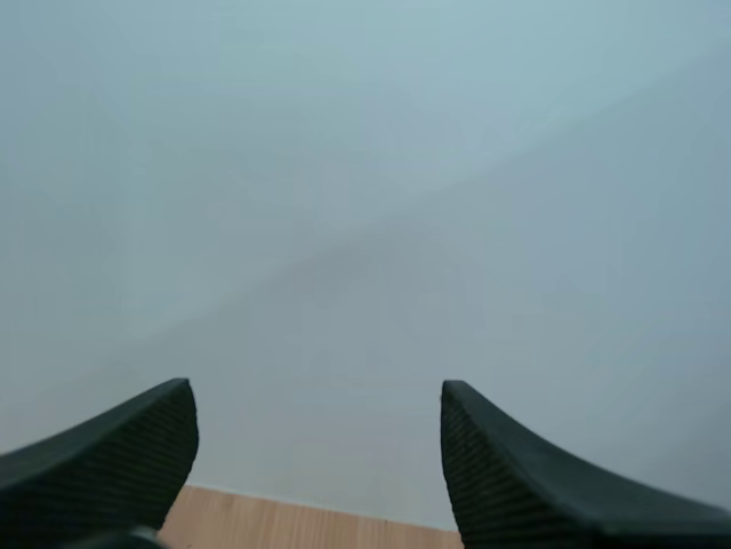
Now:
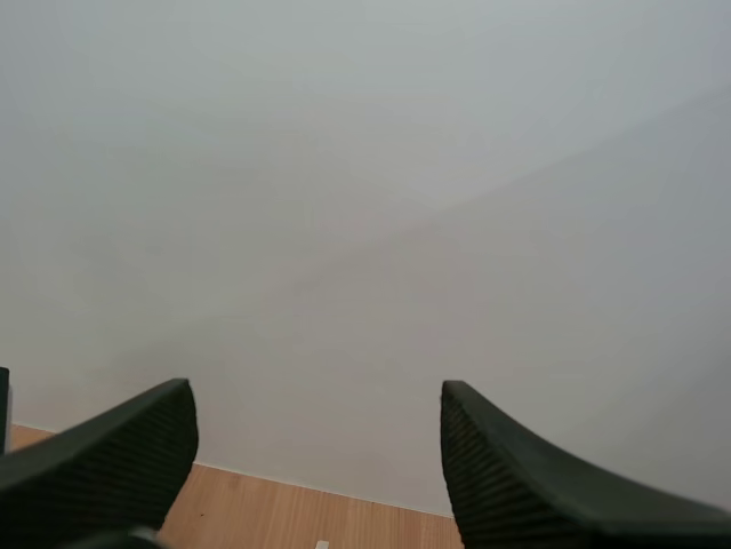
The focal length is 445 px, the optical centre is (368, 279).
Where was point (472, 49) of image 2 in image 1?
out of view
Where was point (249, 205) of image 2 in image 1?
[219, 181]
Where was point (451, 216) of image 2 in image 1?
[472, 185]
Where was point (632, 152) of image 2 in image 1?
[709, 89]
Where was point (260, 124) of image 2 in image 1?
[225, 74]
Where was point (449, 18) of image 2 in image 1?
out of view
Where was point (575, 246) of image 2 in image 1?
[628, 217]
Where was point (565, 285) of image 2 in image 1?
[615, 266]
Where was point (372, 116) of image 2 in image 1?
[367, 56]
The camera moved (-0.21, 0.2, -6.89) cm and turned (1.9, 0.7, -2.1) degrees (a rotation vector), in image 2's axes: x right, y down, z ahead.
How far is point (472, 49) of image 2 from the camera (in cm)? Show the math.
Same point in image 1: out of view, so can't triangulate
Depth ≈ 29.1 cm
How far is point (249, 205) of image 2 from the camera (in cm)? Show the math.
Same point in image 1: (219, 181)
Lens distortion: small
Corrected for the turn = (219, 181) rotated by (-1.9, -0.7, 2.1) degrees = (217, 191)
Shift in x = 217 − 249 = -32 px
Pixels from centre = 217 − 368 = -151 px
Depth = (focal length × move right − pixels from centre × move ahead) ÷ shift = (445 × (-0.21) − (-151) × (-6.89)) ÷ (-32) = (-93.45 − 1040.39) ÷ (-32) = -1133.84 ÷ (-32) = 35.4 cm
